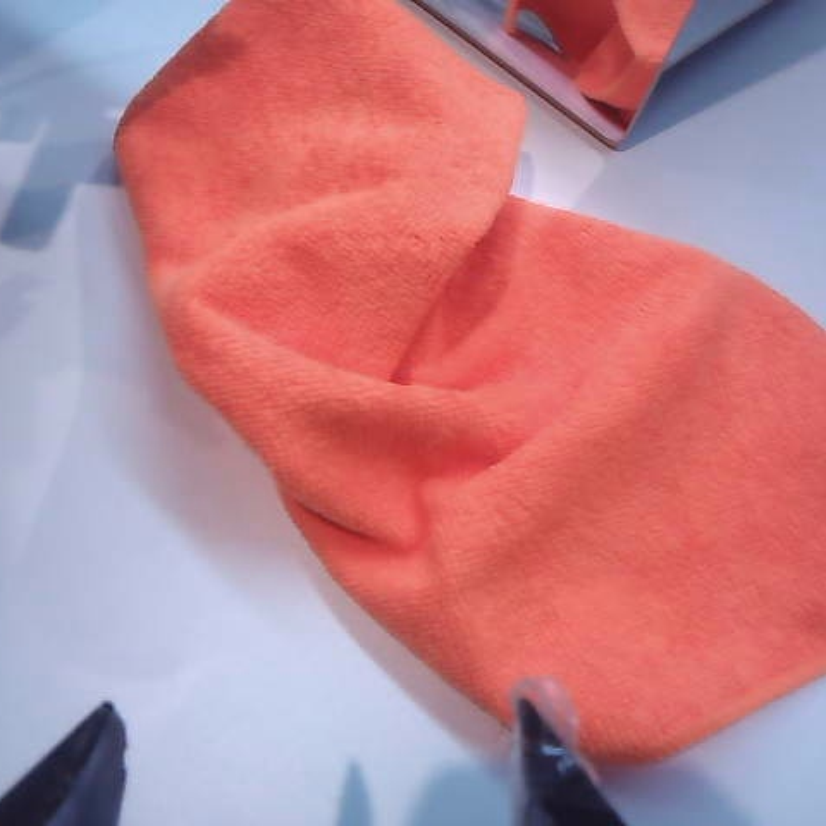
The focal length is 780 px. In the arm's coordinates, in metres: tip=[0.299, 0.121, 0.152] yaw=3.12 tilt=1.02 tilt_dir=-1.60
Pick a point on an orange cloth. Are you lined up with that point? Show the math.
Orange cloth: pixel (568, 448)
Where the gripper would land if it went straight down: (358, 767)
Offset right in the image ~ 0.052 m
Offset up in the image ~ 0.076 m
Image right, in the arm's axes = (cos(yaw), sin(yaw)) = (cos(3.12), sin(3.12)) = (-1.000, 0.022)
Image up, in the arm's axes = (-sin(yaw), cos(yaw)) = (-0.022, -1.000)
Move = offset right * image right + offset up * image up = 0.052 * (-1.000, 0.022) + 0.076 * (-0.022, -1.000) = (-0.054, -0.075) m
New position = tip + move = (0.299, 0.121) + (-0.054, -0.075) = (0.245, 0.046) m
Distance to move = sqrt((-0.054)**2 + (-0.075)**2) = 0.092 m
Lined up (within 0.02 m)? 0.092 >= 0.02, so no
